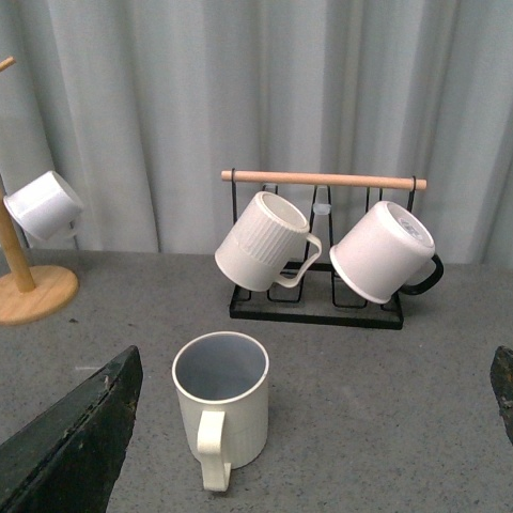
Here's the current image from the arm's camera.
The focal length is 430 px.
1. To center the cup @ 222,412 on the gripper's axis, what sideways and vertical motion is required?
1.9 in left, 7.8 in down
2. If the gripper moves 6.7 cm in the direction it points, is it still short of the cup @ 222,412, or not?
yes
